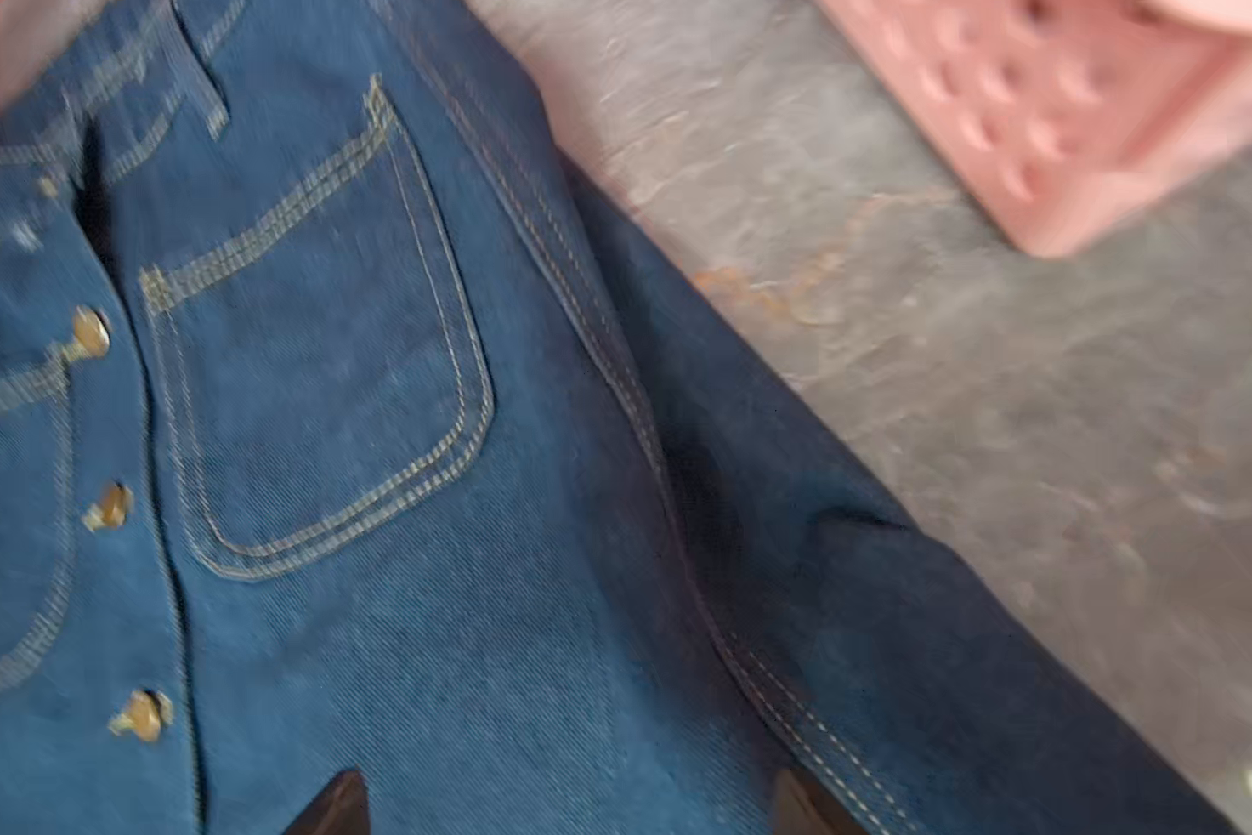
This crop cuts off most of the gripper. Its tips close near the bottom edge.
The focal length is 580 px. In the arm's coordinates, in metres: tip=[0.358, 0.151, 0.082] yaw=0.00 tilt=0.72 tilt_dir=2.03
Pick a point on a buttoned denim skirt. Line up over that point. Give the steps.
Buttoned denim skirt: at (464, 599)
Spot straight below the gripper: (622, 736)
Offset right in the image ≈ -0.042 m
Offset up in the image ≈ 0.029 m
Image right, in the arm's axes = (cos(yaw), sin(yaw)) = (cos(0.00), sin(0.00)) = (1.000, 0.000)
Image up, in the arm's axes = (-sin(yaw), cos(yaw)) = (0.000, 1.000)
Move = offset right * image right + offset up * image up = -0.042 * (1.000, 0.000) + 0.029 * (0.000, 1.000) = (-0.042, 0.029) m
New position = tip + move = (0.358, 0.151) + (-0.042, 0.029) = (0.316, 0.180) m
Distance to move = sqrt((-0.042)^2 + 0.029^2) = 0.051 m
Lined up before moving (within 0.02 m)? 0.051 >= 0.02, so no
